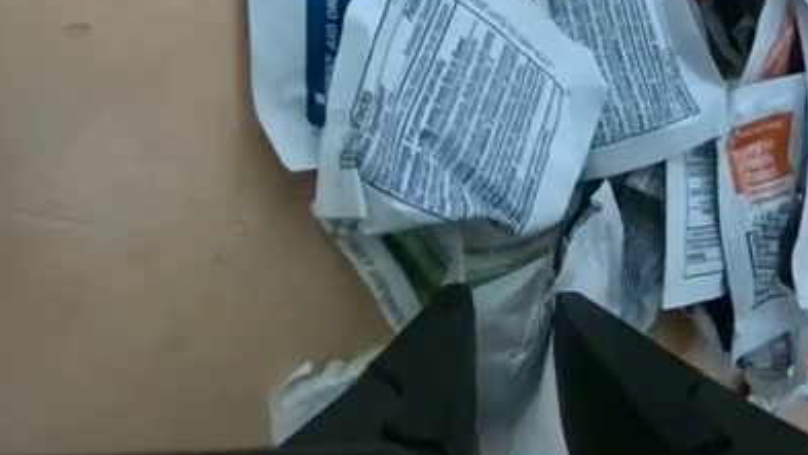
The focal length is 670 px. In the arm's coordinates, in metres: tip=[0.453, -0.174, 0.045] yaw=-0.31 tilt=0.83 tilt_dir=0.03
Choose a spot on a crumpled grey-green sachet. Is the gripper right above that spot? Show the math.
Crumpled grey-green sachet: at (508, 320)
Going straight down, the gripper lands at: (517, 316)
Offset right in the picture ≈ -0.001 m
Offset up in the picture ≈ -0.001 m
Picture right, in the arm's axes = (cos(yaw), sin(yaw)) = (cos(-0.31), sin(-0.31)) = (0.952, -0.305)
Picture up, in the arm's axes = (-sin(yaw), cos(yaw)) = (0.305, 0.952)
Move = offset right × picture right + offset up × picture up = -0.001 × (0.952, -0.305) + (-0.001) × (0.305, 0.952) = (-0.001, -0.001) m
Goal = tip + move = (0.453, -0.174) + (-0.001, -0.001) = (0.452, -0.175) m
Length of the move = √((-0.001)² + (-0.001)²) = 0.001 m
Lined up (within 0.02 m)? 0.001 < 0.02, so yes
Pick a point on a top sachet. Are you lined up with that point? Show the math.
Top sachet: at (457, 103)
Going straight down, the gripper lands at: (517, 316)
Offset right in the picture ≈ -0.012 m
Offset up in the picture ≈ 0.034 m
Picture right, in the arm's axes = (cos(yaw), sin(yaw)) = (cos(-0.31), sin(-0.31)) = (0.952, -0.305)
Picture up, in the arm's axes = (-sin(yaw), cos(yaw)) = (0.305, 0.952)
Move = offset right × picture right + offset up × picture up = -0.012 × (0.952, -0.305) + 0.034 × (0.305, 0.952) = (-0.001, 0.036) m
Goal = tip + move = (0.453, -0.174) + (-0.001, 0.036) = (0.452, -0.138) m
Length of the move = √((-0.001)² + 0.036²) = 0.036 m
Lined up (within 0.02 m)? 0.036 ≥ 0.02, so no
